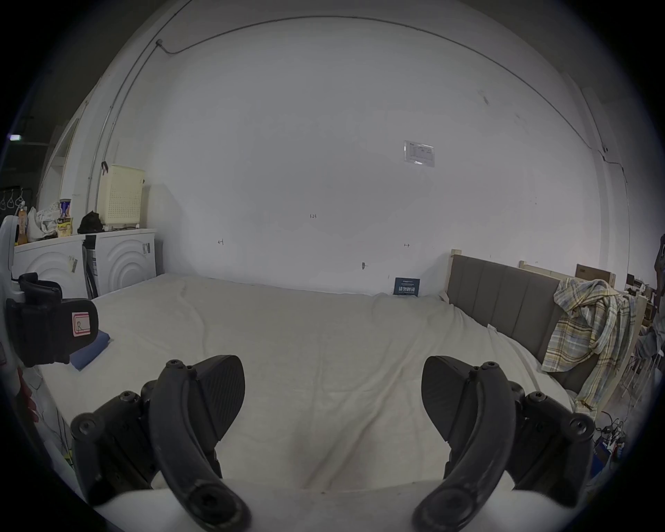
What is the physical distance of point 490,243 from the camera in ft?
3.872

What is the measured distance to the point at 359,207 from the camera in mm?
1182

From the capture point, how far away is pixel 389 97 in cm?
103.2

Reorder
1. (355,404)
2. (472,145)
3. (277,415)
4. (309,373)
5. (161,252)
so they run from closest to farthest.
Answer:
(277,415)
(355,404)
(309,373)
(472,145)
(161,252)

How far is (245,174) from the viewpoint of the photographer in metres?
1.159

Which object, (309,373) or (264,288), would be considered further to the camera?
(264,288)

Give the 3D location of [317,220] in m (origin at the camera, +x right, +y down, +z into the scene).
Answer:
(-0.092, -0.287, 1.199)

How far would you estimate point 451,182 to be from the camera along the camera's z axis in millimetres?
1129

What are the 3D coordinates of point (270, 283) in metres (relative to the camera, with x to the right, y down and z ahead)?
(-0.410, 0.112, 1.263)

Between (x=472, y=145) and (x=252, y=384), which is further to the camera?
(x=472, y=145)

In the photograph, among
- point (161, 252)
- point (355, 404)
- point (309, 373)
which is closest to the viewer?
point (355, 404)

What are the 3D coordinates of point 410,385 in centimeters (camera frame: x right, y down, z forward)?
(20.0, 30.3, 41.6)

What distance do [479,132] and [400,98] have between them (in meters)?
0.701

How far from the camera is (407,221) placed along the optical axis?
1185 mm

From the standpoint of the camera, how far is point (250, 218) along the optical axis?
120.5 cm

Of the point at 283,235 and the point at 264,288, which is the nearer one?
the point at 264,288

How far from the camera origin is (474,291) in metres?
0.851

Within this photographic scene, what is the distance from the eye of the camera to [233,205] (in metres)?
1.194

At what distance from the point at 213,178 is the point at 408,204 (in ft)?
4.465

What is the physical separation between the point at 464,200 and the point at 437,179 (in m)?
0.247

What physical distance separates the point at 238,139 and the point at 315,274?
1.115 meters

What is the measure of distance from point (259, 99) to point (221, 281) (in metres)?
1.355

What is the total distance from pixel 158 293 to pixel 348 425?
1067 millimetres
